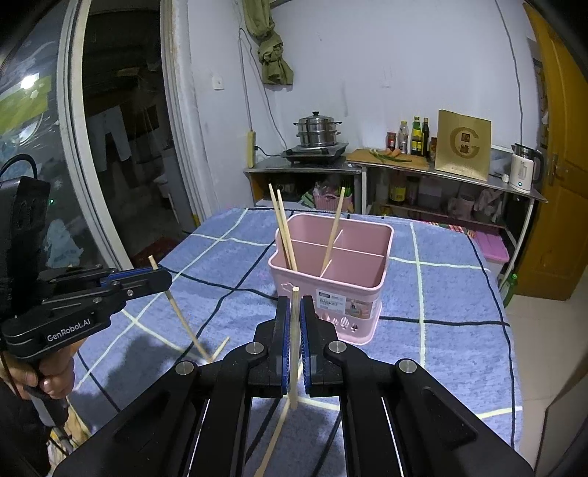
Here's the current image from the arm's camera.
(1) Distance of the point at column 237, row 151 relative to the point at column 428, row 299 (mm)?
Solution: 1311 mm
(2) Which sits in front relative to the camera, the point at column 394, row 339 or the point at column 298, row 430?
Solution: It's the point at column 298, row 430.
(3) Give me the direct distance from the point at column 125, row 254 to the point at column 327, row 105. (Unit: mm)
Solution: I get 1565 mm.
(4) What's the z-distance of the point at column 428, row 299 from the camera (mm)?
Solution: Maybe 326 mm.
